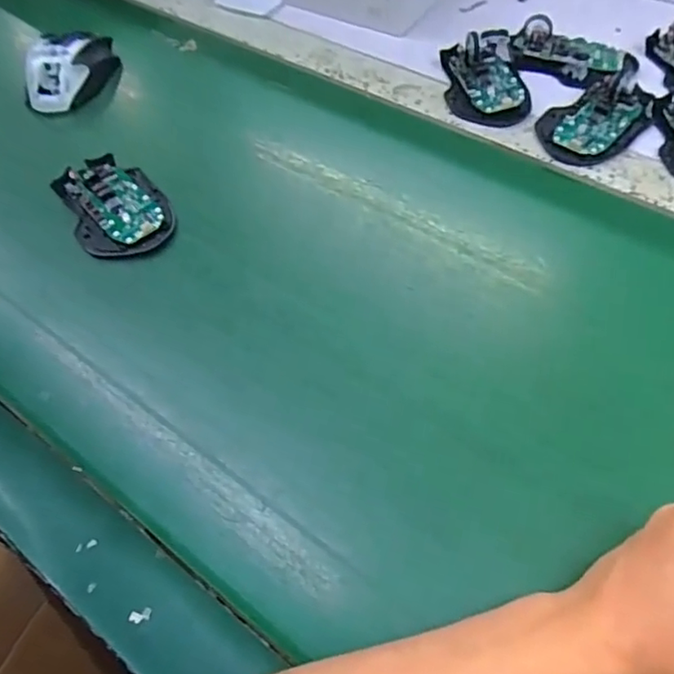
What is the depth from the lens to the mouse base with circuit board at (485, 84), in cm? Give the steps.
Opposite edges: (491, 31), (491, 127)
Actual span across the line of sight ≈ 8.8 cm
Span in the image = 127 − 31 = 96 px
Focal length ≈ 590 px
Distance from the camera = focal length × actual span / span in the image = 590 × 8.8 / 96 = 54.1 cm
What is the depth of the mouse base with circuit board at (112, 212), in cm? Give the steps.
Opposite edges: (93, 158), (142, 255)
Actual span across the line of sight ≈ 8.8 cm
Span in the image = √((142 − 93)² + (255 − 158)²) = 109 px
Distance from the camera = focal length × actual span / span in the image = 590 × 8.8 / 109 = 47.6 cm
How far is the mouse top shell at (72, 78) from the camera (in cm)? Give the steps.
Opposite edges: (24, 66), (121, 66)
Actual span across the line of sight ≈ 9.5 cm
Span in the image = 121 − 24 = 97 px
Distance from the camera = focal length × actual span / span in the image = 590 × 9.5 / 97 = 57.8 cm
